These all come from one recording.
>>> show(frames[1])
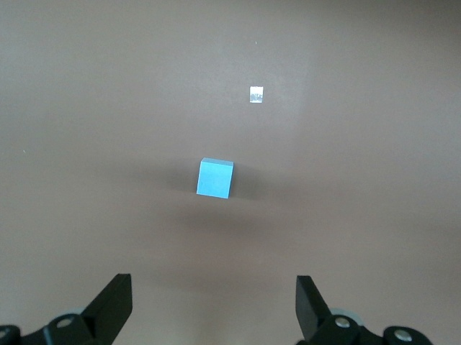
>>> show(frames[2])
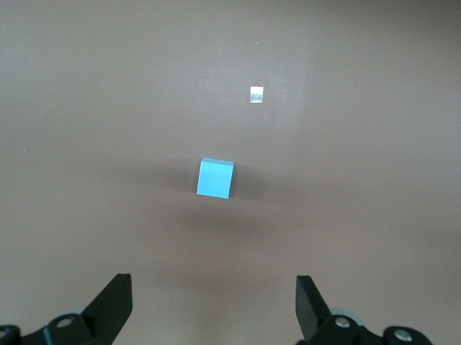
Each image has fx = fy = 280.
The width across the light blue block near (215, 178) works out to 6.4 centimetres.
